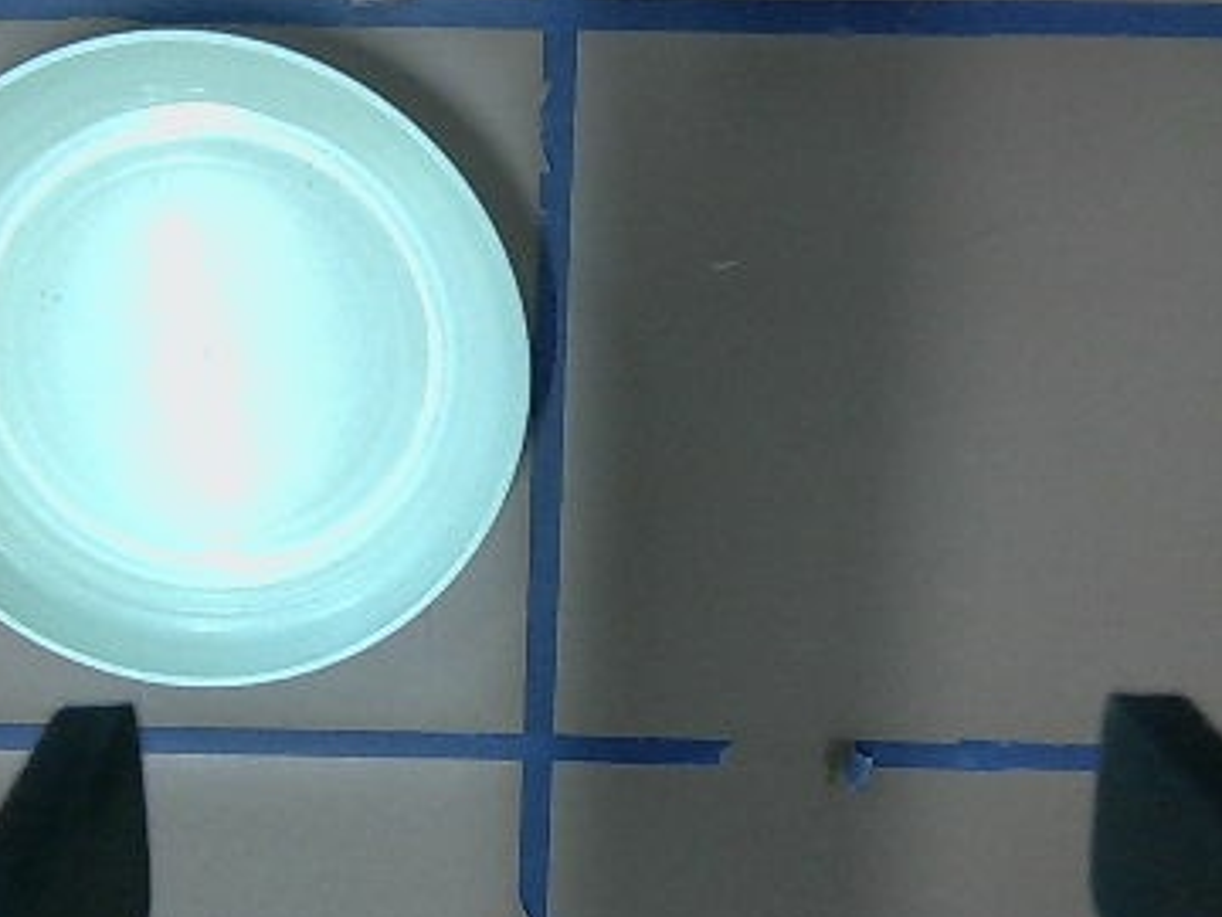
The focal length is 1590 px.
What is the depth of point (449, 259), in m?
0.459
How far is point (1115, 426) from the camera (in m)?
0.485
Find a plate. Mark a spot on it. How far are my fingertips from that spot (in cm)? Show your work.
Where the fingertips would meet: at (616, 746), depth ≈ 15.9 cm
Plate: at (195, 351), depth ≈ 47.6 cm
Ahead = object depth − fingertip depth = 47.6 − 15.9 = 31.7 cm
Right of the fingertips ≈ -10.3 cm
Down from the fingertips ≈ -4.1 cm
Straight-line distance = √(ahead² + right² + down²) = √(31.7² + (-10.3)² + (-4.1)²) = 33.6 cm
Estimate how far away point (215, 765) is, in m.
0.524
